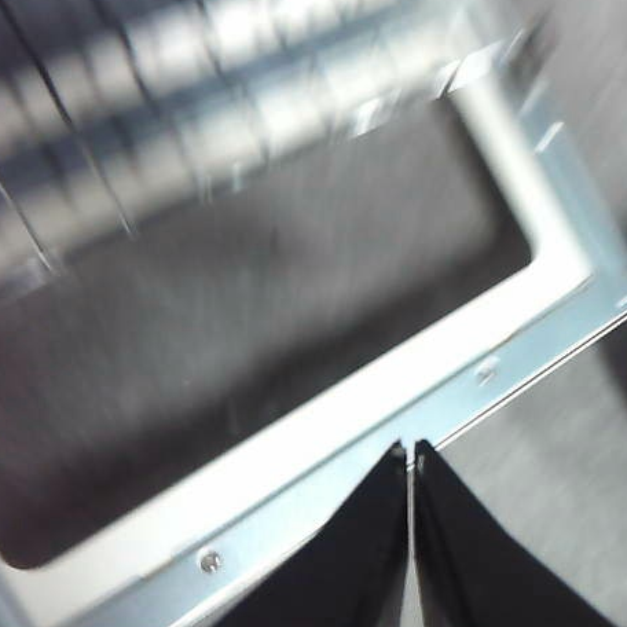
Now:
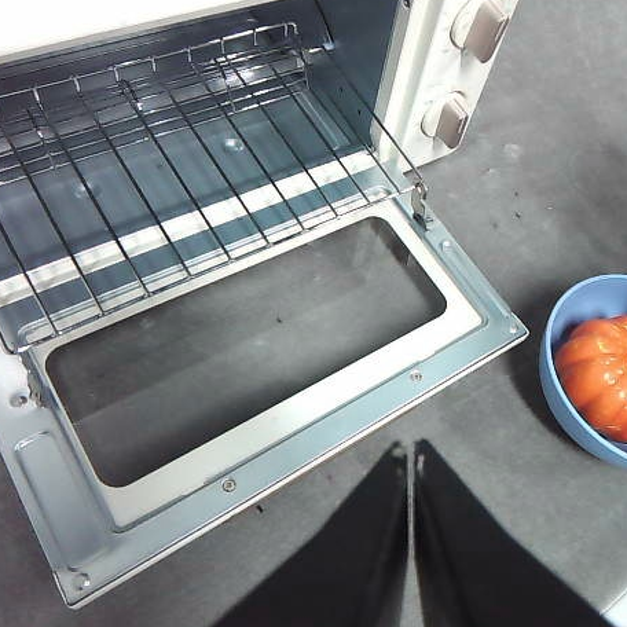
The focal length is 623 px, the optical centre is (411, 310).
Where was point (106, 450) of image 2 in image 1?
[13, 461]
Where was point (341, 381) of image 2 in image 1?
[381, 382]
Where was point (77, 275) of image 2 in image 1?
out of view
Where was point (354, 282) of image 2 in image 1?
[391, 185]
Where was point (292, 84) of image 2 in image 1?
out of view
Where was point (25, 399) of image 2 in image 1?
out of view
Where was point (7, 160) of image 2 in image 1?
out of view
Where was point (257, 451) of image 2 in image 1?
[254, 502]
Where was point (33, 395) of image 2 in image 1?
out of view
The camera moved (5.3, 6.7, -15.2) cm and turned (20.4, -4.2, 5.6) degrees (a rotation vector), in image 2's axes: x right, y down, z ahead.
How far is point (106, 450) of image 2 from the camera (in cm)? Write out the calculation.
In image 1: (13, 461)
Lens distortion: small
With the camera's turn undone = (13, 461) rotated by (-20.4, 4.2, -5.6) degrees = (41, 760)
Shift in y = 760 - 450 = 310 px
Pixels from centre = 760 - 310 = 450 px
Depth = (focal length * move down - pixels from centre * move ahead) / shift = (623 * 6.7 - 450 * (-15.2)) / 310 = (4174.1 - (-6840)) / 310 = 11014.1 / 310 = 35.5 cm
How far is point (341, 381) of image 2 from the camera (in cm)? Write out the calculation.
In image 1: (381, 382)
Lens distortion: small
With the camera's turn undone = (381, 382) rotated by (-20.4, 4.2, -5.6) degrees = (446, 628)
Shift in y = 628 - 381 = 247 px
Pixels from centre = 628 - 310 = 318 px
Depth = (focal length * move down - pixels from centre * move ahead) / shift = (623 * 6.7 - 318 * (-15.2)) / 247 = (4174.1 - (-4833.6)) / 247 = 9007.7 / 247 = 36.5 cm
